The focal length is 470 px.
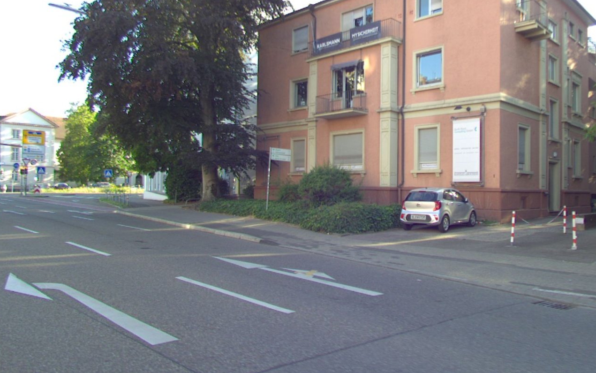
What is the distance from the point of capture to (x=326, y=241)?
46.5ft

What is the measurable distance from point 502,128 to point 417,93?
4.36m

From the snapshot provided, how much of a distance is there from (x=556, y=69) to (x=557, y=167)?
16.3ft

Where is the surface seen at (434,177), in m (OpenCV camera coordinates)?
(6.10, -0.38, 20.34)

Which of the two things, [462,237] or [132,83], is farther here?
[132,83]

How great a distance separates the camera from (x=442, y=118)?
19997mm

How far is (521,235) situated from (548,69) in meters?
11.4

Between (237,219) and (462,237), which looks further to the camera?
(237,219)

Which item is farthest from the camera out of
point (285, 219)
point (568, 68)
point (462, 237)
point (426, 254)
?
point (568, 68)

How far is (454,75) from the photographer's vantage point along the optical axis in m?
19.6

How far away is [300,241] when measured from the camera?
14119 millimetres

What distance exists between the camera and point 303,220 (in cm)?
1667

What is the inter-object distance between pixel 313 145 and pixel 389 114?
5168 millimetres

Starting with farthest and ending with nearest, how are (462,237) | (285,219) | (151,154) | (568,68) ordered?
(151,154) → (568,68) → (285,219) → (462,237)

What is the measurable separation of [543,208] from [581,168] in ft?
21.7

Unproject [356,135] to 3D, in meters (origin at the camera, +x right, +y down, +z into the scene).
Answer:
(2.96, -2.50, 23.19)

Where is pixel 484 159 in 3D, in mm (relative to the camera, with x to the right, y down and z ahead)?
(7646, -1081, 18525)

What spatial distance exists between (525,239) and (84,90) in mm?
19308

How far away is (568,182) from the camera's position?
2344cm

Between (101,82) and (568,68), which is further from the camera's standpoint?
(568,68)

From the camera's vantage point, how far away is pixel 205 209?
26.0 m

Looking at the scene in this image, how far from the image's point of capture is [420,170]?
21.1 m

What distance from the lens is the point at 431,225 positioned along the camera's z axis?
1528 centimetres
